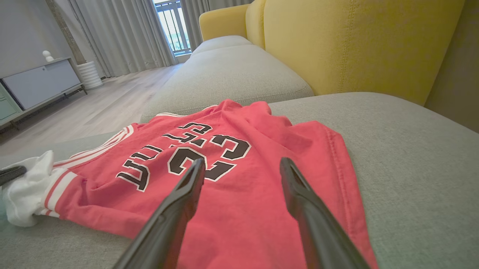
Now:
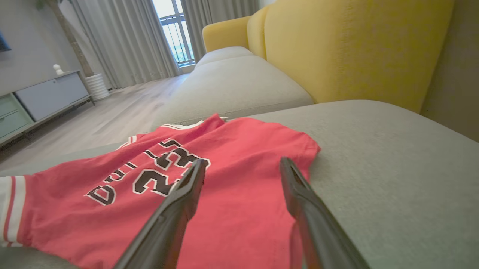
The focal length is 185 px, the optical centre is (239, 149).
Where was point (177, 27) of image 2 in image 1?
[173, 15]
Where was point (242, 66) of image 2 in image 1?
[240, 55]
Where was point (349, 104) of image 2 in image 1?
[353, 96]
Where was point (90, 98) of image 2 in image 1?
[82, 86]
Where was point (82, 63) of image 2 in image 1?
[73, 50]
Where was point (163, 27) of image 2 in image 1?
[158, 13]
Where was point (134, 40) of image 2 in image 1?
[127, 27]
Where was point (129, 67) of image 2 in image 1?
[123, 55]
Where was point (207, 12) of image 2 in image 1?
out of view
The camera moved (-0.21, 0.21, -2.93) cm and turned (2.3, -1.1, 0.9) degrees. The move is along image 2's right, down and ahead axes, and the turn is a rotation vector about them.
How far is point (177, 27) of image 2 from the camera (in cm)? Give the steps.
In image 1: (173, 15)
Lens distortion: small
With the camera's turn undone = (173, 15) rotated by (-2.3, 1.1, -0.9) degrees = (177, 28)
Shift in y = 28 − 27 = 1 px, too small to triangulate
Estimated depth ≈ 321.8 cm
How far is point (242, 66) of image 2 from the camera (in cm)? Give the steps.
In image 1: (240, 55)
Lens distortion: small
With the camera's turn undone = (240, 55) rotated by (-2.3, 1.1, -0.9) degrees = (242, 64)
Shift in y = 64 − 66 = -2 px, too small to triangulate
Estimated depth ≈ 103.6 cm
